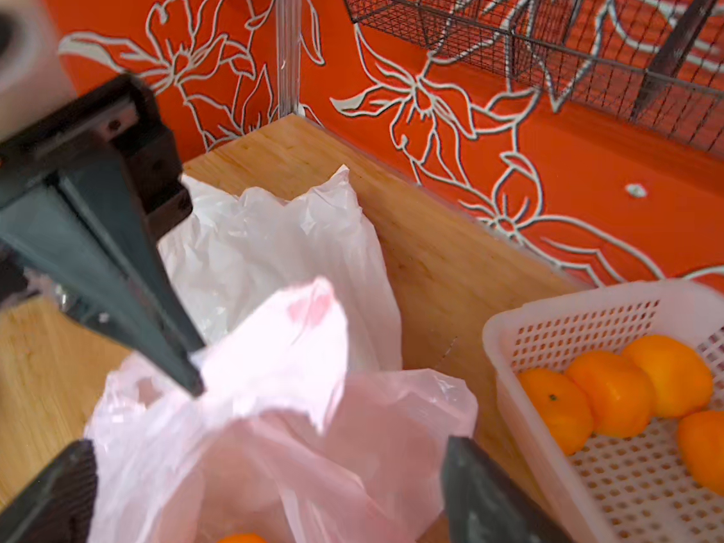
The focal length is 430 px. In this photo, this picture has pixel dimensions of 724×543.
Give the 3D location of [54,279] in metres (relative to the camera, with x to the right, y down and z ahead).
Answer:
(-0.092, 0.003, 0.114)

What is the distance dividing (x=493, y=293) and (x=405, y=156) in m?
0.290

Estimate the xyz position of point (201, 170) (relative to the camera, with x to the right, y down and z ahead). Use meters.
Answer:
(-0.299, -0.175, 0.749)

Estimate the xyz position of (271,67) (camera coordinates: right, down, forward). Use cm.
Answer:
(-19.3, -40.7, 86.5)

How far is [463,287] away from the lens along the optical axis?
2.121 feet

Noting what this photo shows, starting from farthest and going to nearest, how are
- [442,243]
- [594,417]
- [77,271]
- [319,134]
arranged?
[319,134] → [442,243] → [594,417] → [77,271]

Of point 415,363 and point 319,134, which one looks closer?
point 415,363

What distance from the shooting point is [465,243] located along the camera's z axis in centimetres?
70.5

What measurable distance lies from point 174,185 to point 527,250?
2.105 feet

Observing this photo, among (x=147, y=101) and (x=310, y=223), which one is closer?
(x=147, y=101)

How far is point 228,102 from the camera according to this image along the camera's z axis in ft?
2.701

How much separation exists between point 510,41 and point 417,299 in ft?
1.100

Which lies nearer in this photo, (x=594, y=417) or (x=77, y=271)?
(x=77, y=271)

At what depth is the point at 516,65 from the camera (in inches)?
23.70

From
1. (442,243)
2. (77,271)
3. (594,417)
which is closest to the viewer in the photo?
(77,271)

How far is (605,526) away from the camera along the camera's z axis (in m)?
0.372

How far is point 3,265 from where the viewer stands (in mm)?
129

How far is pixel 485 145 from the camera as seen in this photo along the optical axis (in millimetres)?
699

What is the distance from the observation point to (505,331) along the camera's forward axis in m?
0.484

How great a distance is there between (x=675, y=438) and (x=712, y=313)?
126 mm

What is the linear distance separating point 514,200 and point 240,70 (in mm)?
551

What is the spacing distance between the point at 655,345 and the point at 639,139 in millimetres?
221

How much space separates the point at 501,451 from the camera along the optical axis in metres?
0.507
